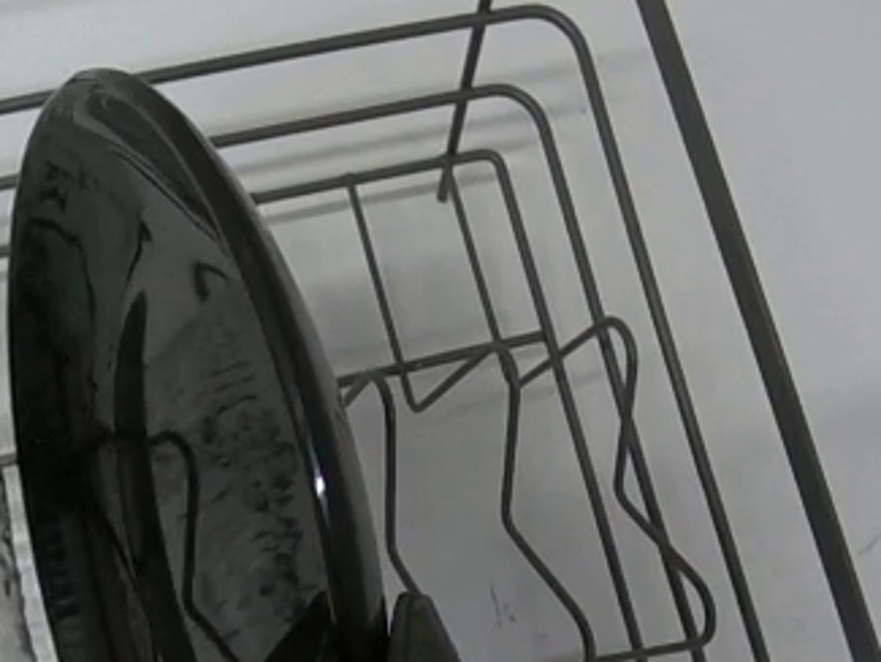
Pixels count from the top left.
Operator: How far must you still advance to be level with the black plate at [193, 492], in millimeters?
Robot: I'd say 42mm.
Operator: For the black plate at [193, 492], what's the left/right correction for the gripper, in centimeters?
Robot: Something like 3.5cm left.
